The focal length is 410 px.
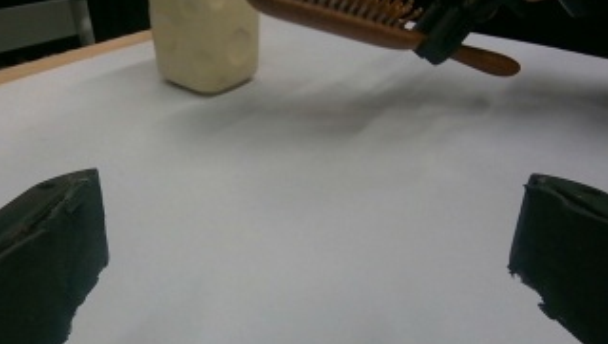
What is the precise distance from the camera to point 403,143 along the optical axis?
33.6 centimetres

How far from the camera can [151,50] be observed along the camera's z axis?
0.478m

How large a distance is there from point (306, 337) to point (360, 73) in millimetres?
334

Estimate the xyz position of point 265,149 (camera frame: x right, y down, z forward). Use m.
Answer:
(-0.030, -0.017, 0.314)

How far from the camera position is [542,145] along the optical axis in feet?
1.150

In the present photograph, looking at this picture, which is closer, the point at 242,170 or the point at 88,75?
the point at 242,170

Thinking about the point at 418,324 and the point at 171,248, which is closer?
the point at 418,324

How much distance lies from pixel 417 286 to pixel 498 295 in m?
0.040

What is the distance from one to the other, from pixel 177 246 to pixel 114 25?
2430 mm

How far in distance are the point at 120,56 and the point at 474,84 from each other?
394mm

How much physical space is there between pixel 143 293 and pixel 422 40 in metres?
0.266

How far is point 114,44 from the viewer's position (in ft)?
1.831

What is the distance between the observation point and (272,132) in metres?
0.337

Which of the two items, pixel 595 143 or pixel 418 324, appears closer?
pixel 418 324

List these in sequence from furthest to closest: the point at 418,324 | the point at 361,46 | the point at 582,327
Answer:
1. the point at 361,46
2. the point at 418,324
3. the point at 582,327

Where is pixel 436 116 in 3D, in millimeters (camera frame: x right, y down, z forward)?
(117, -49, 379)

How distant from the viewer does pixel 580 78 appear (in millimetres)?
485

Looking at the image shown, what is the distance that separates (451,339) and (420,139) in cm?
18.6

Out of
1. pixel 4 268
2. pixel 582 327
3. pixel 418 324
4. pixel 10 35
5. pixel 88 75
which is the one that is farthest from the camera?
pixel 10 35

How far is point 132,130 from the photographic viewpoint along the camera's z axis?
32.3 centimetres

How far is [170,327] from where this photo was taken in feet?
0.596

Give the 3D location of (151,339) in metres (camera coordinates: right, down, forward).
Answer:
(-0.068, 0.074, 0.176)

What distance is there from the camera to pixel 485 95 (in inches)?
16.81
